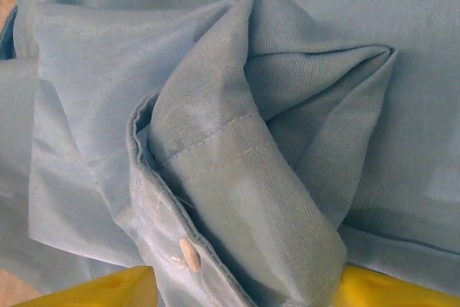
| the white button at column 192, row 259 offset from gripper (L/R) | Left 1.4 cm. |
